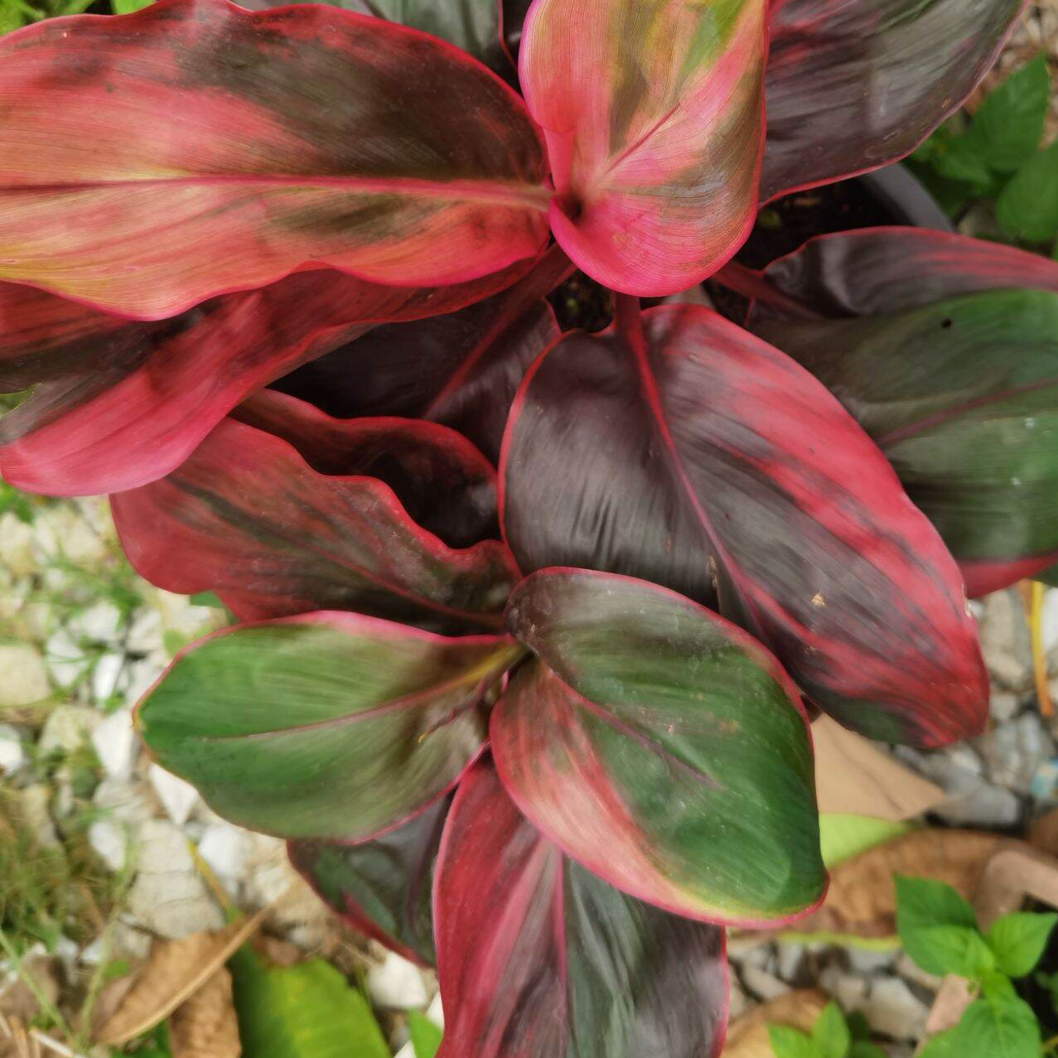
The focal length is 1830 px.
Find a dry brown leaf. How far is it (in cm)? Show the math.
Pixel: (878, 869)
Edges: (797, 929), (996, 834)
Size in pixels = √((996 − 797)² + (929 − 834)²) = 221 px
Physical size ≈ 9.7 cm
Depth = focal length × physical size / size in pixels = 1830 × 9.7 / 221 = 80.3 cm
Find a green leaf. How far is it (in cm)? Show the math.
Pixel: (323, 722)
Edges: (144, 735), (479, 708)
Size in pixels = √((479 − 144)² + (735 − 708)²) = 336 px
Physical size ≈ 10.4 cm
Depth = focal length × physical size / size in pixels = 1830 × 10.4 / 336 = 56.6 cm
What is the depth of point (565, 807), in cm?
54.4
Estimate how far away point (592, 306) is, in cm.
69.3
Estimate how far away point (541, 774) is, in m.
0.552
